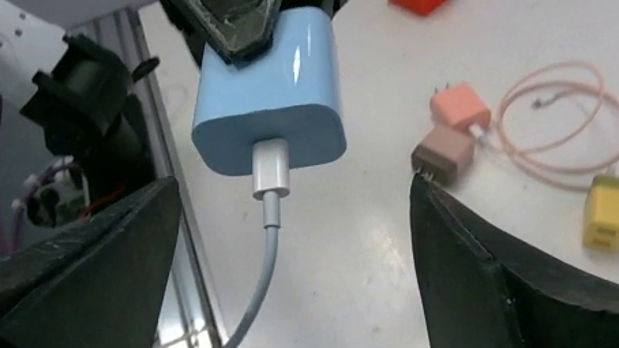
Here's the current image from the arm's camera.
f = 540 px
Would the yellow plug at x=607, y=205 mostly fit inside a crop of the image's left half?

no

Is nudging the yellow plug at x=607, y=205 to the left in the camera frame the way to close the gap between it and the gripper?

yes

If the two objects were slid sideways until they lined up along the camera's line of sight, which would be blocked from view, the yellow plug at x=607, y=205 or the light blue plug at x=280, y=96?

the yellow plug

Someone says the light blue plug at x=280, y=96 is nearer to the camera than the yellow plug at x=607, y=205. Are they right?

yes

